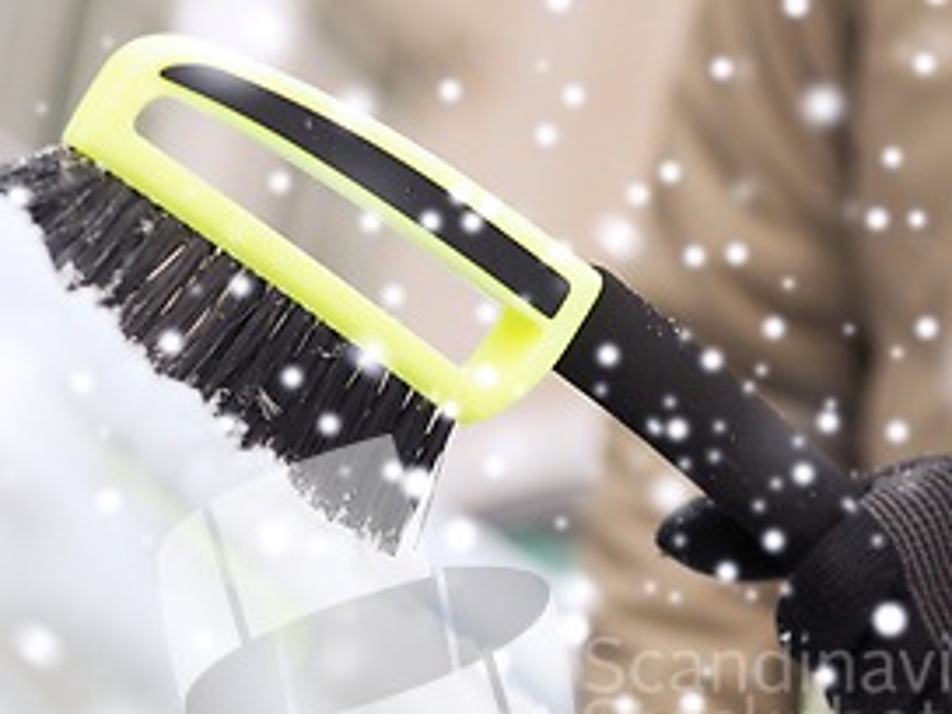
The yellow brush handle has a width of 0.051 m.
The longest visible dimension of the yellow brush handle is 0.145 m.
